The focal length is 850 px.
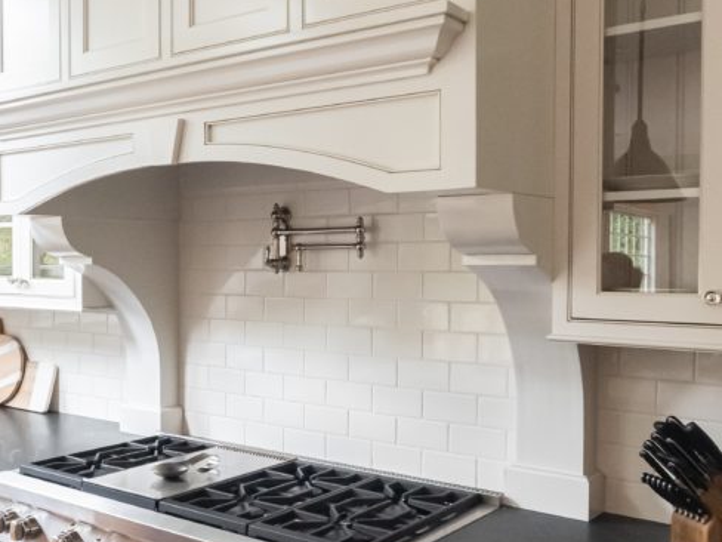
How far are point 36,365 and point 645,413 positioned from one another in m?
2.39

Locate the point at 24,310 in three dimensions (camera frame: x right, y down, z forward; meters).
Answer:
(-1.36, 0.16, 3.40)

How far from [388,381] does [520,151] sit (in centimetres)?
86

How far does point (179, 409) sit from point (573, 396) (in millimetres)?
1420

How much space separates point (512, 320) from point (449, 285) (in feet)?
0.99

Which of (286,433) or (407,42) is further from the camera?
(286,433)

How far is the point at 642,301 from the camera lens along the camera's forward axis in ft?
5.68

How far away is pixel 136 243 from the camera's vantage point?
2.73 metres

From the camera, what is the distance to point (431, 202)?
2252 mm

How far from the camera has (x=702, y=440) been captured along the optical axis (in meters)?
1.78

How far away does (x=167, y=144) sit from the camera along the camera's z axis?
212 centimetres

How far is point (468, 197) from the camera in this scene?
1.74 m

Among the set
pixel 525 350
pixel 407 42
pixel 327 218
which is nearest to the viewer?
pixel 407 42

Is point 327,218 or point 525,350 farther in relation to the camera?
point 327,218

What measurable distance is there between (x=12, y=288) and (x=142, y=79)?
4.18 feet

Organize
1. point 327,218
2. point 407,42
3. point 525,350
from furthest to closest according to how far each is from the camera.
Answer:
point 327,218 > point 525,350 > point 407,42

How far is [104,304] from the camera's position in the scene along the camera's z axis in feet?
9.32

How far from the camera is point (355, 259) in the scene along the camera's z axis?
7.91 ft

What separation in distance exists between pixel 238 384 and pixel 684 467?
1.43 metres

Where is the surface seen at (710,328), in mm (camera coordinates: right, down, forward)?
(674, 109, 1650)

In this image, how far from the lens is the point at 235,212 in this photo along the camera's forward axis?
2.73 meters

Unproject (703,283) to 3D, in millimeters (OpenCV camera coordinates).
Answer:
(660, 24, 1648)
